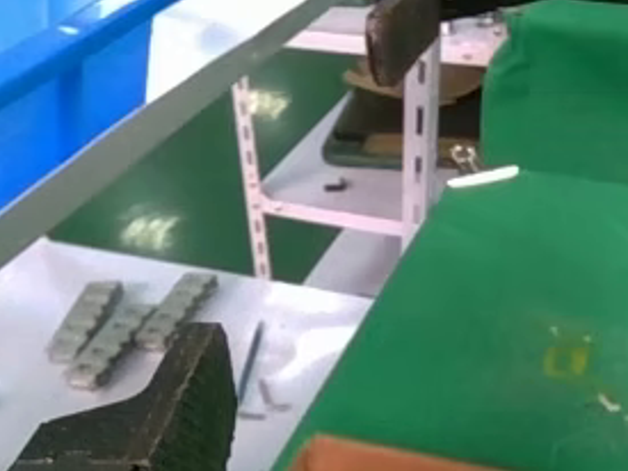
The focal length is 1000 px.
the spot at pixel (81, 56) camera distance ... 0.40m
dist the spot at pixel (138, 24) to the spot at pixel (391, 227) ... 1.34m
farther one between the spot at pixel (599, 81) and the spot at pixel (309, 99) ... the spot at pixel (309, 99)
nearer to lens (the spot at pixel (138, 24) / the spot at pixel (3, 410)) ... the spot at pixel (138, 24)
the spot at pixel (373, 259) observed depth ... 2.17m
